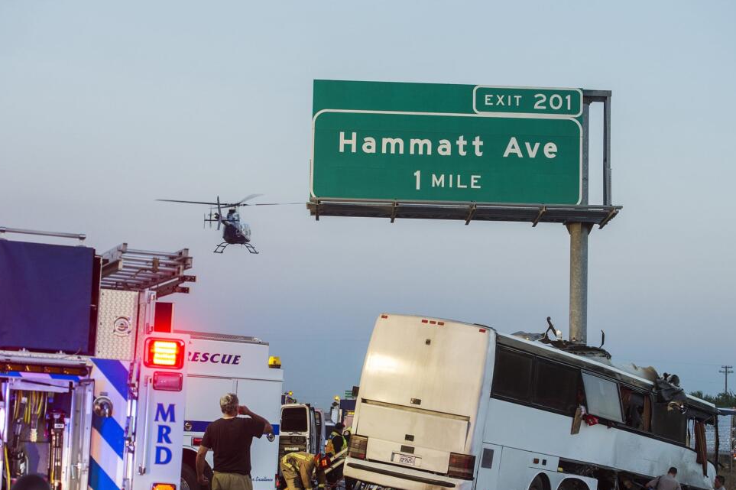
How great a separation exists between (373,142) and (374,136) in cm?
13

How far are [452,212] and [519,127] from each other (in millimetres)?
2277

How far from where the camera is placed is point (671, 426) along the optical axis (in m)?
25.4

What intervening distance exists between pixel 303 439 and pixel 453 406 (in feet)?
24.2

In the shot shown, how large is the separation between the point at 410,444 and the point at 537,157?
754 cm

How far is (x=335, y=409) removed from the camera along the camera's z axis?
39.8 meters

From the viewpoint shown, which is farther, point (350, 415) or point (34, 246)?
point (350, 415)

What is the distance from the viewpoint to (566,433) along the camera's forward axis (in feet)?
72.3

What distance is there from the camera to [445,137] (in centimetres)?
2411

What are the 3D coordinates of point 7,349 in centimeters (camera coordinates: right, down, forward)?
(-282, 82, 903)

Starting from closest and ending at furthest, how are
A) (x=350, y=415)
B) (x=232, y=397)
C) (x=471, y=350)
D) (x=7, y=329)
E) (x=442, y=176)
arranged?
(x=7, y=329)
(x=232, y=397)
(x=471, y=350)
(x=442, y=176)
(x=350, y=415)

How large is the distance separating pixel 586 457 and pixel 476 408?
427cm

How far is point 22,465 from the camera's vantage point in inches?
353

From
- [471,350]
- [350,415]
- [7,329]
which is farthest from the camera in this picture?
[350,415]

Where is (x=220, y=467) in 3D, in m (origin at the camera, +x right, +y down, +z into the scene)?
(-1.54, 2.33, 12.06)

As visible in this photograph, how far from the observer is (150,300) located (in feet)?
31.1

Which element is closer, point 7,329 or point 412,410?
point 7,329

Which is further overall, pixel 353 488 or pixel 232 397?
pixel 353 488

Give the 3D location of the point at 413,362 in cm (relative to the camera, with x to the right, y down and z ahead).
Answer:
(79, 207, 2025)

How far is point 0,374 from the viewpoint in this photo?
889 centimetres

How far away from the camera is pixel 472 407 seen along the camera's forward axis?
1940cm

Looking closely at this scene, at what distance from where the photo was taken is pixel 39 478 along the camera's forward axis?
4.47 metres

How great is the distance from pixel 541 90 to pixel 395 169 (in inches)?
144
